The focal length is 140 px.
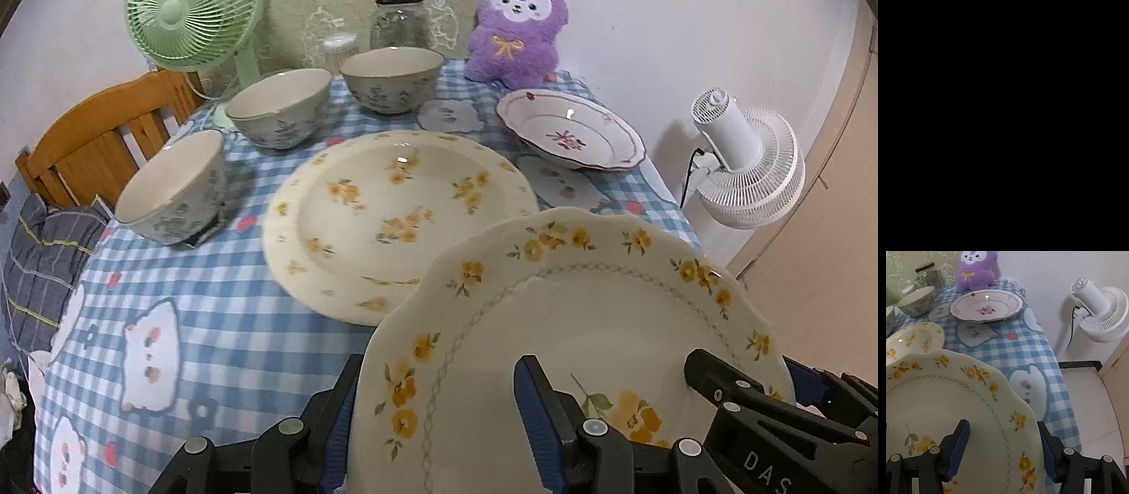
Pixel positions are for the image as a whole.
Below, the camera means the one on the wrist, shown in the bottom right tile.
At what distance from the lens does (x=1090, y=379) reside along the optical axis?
3.658 feet

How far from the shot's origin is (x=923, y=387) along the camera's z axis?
0.132 meters

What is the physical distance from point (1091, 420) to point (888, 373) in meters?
1.181

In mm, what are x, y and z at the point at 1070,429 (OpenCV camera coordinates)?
(94, 81, 177)

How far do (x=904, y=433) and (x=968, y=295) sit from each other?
0.369 m

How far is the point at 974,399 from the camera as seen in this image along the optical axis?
0.415 ft

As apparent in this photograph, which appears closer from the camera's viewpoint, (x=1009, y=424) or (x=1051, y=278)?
(x=1009, y=424)

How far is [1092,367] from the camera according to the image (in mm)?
1196

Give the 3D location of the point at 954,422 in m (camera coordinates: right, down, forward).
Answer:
(-0.051, 0.047, 0.120)

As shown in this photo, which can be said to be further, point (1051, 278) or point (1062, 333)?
point (1062, 333)

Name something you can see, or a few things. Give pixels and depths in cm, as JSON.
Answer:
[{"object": "white fan", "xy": [1102, 311], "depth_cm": 42.6}]

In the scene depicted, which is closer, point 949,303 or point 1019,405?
point 1019,405

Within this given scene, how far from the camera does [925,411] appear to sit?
0.409ft

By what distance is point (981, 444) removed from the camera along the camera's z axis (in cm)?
10.9

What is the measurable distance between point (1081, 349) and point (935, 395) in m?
1.086

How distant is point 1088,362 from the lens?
1131mm

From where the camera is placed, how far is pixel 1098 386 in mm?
1076

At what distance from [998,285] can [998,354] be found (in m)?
0.365
